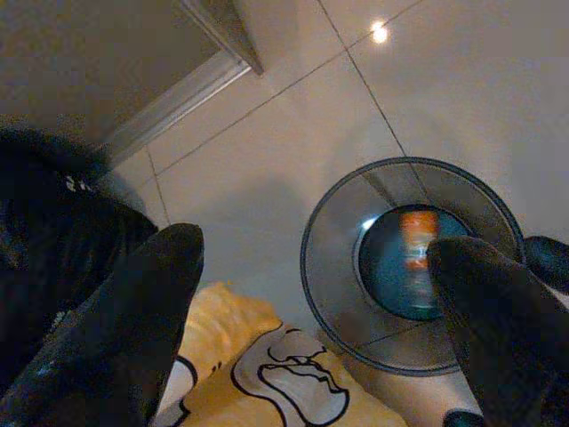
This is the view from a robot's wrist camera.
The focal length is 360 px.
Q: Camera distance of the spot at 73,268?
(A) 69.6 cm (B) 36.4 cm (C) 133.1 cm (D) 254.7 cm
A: (A) 69.6 cm
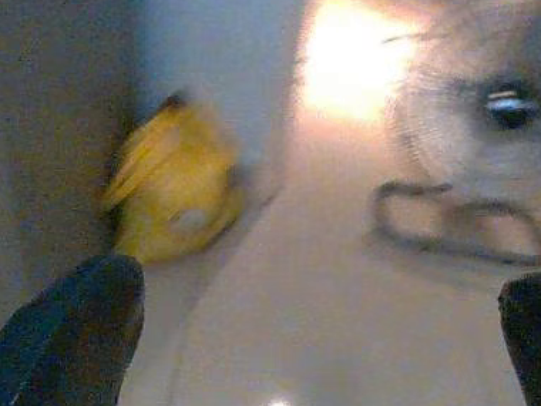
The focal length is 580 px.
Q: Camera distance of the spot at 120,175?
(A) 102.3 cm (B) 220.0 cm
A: (A) 102.3 cm
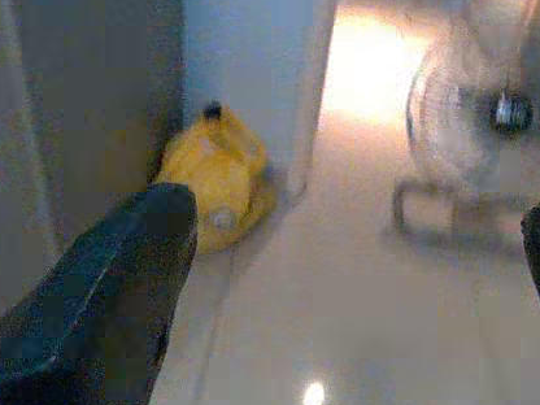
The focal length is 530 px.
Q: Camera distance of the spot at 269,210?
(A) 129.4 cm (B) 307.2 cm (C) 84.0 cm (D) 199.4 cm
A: (A) 129.4 cm
